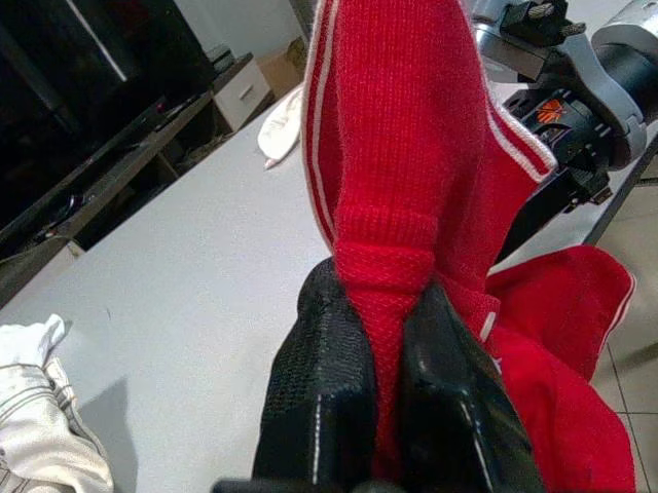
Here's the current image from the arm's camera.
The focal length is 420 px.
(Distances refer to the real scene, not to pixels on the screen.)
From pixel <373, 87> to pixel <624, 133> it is 7.2 inches.
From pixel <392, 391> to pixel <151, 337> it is 17.1 inches.
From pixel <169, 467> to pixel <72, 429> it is 3.0 inches.
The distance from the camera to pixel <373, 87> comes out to 2.8 inches.
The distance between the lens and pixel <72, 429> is 11.9 inches.
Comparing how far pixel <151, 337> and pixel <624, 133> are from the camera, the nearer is pixel <624, 133>.
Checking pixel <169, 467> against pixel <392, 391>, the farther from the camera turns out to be pixel <169, 467>.
